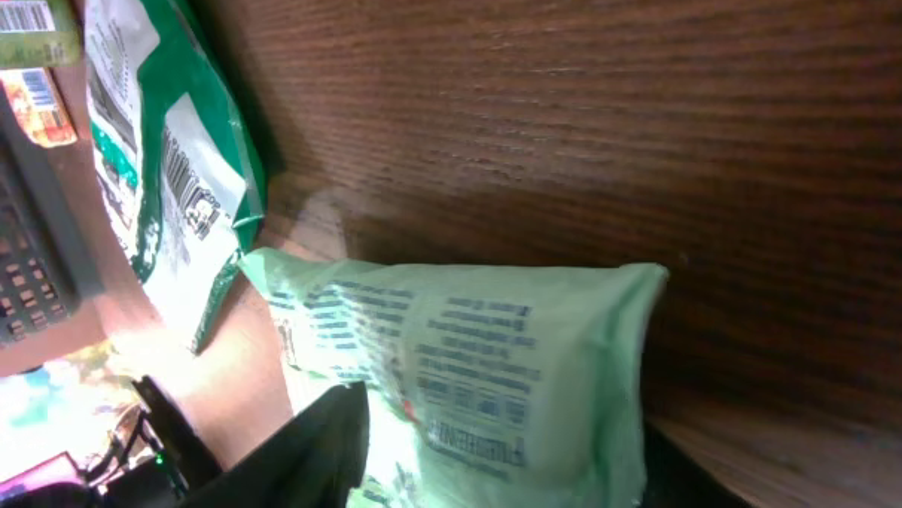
Would a sideways shift to the camera's right take the gripper away from or toward the barcode at (x=24, y=15)?
1. away from 2. toward
1. away from
If the photo were read like a map with north at the top, which of the barcode at (x=24, y=15) or the pale green packet at (x=491, y=350) would be further north?
1. the barcode 2. the pale green packet
1. the barcode
Listing the barcode at (x=24, y=15) and the pale green packet at (x=491, y=350) by position from left to right, someone accidentally reversed the order. Which ended up first, the pale green packet at (x=491, y=350) or the barcode at (x=24, y=15)?
1. the barcode 2. the pale green packet
2. the pale green packet
With one ping from a sonar on the camera, would it pick up the echo off the pale green packet at (x=491, y=350) after the one off the barcode at (x=24, y=15)?
1. yes 2. no
2. no
